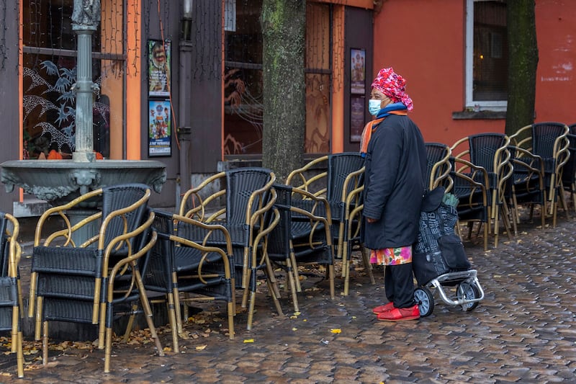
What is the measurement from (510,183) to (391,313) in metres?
6.48

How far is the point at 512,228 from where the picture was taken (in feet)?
60.6

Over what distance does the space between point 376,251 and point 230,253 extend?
136cm

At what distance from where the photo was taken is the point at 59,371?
893cm

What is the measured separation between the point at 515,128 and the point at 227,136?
449 centimetres

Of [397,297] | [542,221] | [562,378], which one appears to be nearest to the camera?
[562,378]

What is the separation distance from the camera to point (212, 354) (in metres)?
9.59

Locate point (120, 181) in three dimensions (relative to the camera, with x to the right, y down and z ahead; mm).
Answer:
(-1245, -75, 11563)

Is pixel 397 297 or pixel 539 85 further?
pixel 539 85

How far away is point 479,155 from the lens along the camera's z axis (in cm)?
1765

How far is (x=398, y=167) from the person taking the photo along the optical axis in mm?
11057

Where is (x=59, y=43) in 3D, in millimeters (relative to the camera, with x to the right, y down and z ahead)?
(-2875, -1866, 19562)

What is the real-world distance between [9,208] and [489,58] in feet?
39.1

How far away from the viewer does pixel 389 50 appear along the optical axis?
28.3m

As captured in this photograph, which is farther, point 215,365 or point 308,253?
point 308,253

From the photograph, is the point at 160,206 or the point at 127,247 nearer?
the point at 127,247

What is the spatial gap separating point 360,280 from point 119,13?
26.8ft

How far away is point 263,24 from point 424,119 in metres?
13.2

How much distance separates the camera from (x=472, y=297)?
1162 centimetres

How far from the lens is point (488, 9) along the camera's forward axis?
27687 millimetres

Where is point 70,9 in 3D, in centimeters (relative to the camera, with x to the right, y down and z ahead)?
(-279, -234, 1989)

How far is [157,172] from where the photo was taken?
11948 millimetres

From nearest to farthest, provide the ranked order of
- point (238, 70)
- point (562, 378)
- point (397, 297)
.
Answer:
point (562, 378) → point (397, 297) → point (238, 70)
